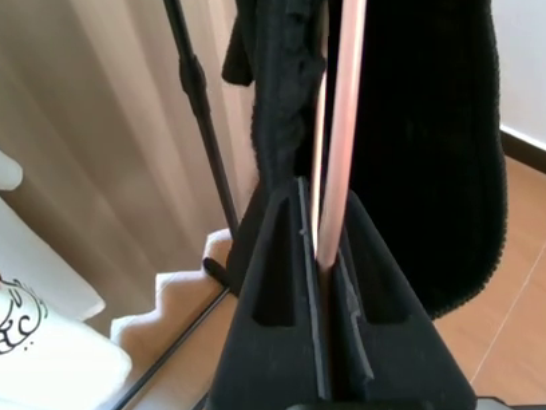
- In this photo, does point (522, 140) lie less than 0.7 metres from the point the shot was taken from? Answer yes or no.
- No.
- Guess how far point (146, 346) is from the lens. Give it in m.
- Around 1.202 metres.
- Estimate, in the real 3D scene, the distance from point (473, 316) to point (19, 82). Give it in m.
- Around 1.176 metres.
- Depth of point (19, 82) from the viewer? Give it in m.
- Around 0.688 metres.
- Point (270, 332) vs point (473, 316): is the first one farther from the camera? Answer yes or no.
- No.
